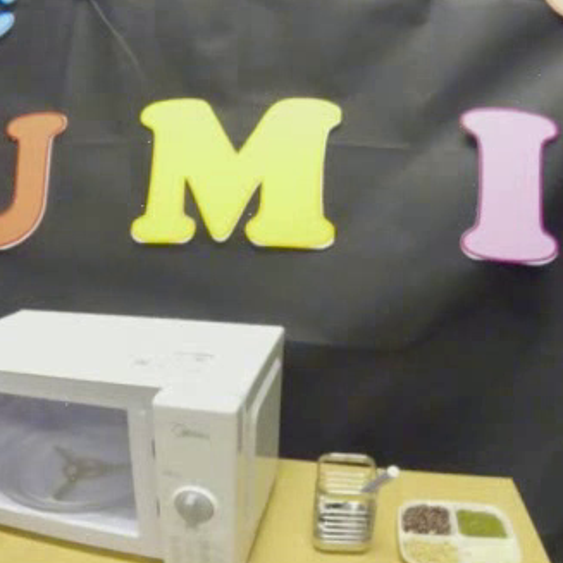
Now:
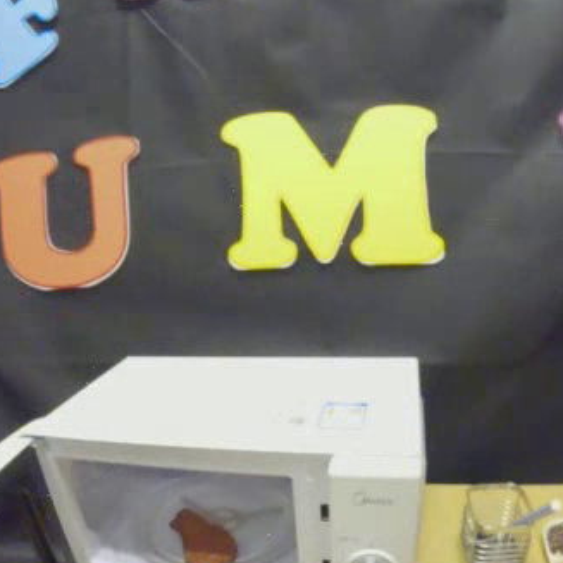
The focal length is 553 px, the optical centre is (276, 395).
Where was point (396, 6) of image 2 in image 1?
[322, 7]
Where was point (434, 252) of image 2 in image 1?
[324, 237]
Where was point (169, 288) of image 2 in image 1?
[77, 257]
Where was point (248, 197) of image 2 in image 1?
[157, 175]
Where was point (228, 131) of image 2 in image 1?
[147, 114]
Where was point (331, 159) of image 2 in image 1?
[237, 145]
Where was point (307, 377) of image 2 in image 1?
[171, 335]
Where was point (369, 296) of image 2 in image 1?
[260, 277]
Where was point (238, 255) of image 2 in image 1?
[140, 229]
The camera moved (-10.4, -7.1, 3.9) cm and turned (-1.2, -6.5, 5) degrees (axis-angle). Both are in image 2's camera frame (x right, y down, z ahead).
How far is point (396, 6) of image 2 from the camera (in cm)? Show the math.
Match in image 1: (322, 7)
Lens distortion: too large to triangulate
Depth by eye ≈ 69.2 cm
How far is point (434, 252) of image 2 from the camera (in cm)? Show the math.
Match in image 1: (324, 237)
Lens distortion: too large to triangulate
Depth by eye ≈ 85.7 cm
